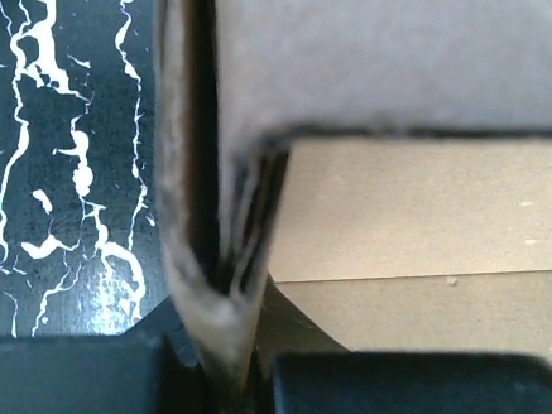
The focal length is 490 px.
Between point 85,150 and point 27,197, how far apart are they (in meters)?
0.032

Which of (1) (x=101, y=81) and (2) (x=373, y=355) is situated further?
(1) (x=101, y=81)

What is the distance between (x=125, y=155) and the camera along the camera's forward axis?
21.0 centimetres

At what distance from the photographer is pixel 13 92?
0.207m

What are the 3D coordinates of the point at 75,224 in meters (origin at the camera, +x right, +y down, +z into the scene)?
(-0.087, 0.007, 0.207)

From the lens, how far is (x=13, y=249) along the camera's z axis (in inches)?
8.06

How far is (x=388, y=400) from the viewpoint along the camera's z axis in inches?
1.28

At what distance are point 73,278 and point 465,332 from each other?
6.54 inches

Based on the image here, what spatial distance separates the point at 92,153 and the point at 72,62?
0.137 ft

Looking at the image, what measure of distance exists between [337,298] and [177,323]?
13.1cm

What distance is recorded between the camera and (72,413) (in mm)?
31

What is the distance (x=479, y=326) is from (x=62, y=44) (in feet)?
0.709

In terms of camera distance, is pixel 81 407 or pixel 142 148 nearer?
pixel 81 407

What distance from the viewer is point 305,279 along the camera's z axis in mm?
207

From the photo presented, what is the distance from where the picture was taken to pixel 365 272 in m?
0.205

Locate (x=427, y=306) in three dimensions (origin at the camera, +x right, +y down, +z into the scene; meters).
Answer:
(0.063, 0.041, 0.209)

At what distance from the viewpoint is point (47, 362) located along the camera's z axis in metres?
0.032

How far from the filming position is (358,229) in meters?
0.191

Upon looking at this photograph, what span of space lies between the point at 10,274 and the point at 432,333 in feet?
0.590

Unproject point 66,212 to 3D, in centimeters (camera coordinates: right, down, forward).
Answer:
(-9.1, 0.2, 20.7)

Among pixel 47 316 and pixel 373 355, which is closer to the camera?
pixel 373 355
